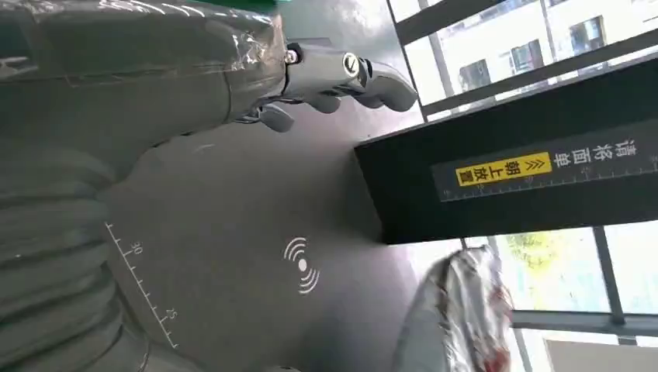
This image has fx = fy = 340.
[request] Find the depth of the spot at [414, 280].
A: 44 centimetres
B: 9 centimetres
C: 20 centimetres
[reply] A: 44 centimetres
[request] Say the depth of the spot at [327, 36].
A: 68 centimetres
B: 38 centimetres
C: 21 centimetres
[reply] B: 38 centimetres
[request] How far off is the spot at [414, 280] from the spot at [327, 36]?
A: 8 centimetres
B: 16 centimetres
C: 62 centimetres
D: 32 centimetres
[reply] D: 32 centimetres
